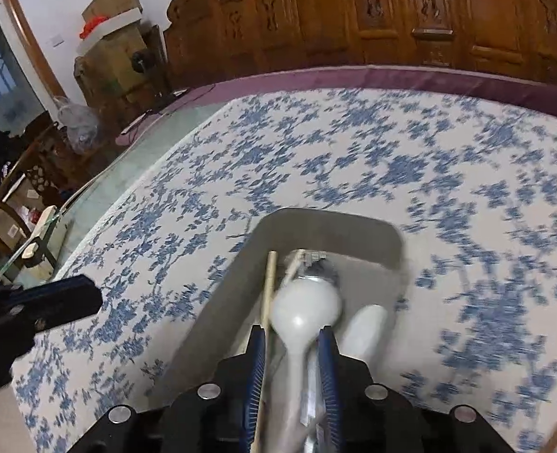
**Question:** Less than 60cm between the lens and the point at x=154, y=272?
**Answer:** yep

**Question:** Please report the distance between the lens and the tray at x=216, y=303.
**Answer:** roughly 21.2cm

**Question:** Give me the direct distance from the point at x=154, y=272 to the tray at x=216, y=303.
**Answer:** roughly 16.0cm

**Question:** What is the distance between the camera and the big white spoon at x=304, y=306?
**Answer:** roughly 20.4cm

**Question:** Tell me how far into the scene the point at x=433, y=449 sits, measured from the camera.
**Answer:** roughly 5.6cm

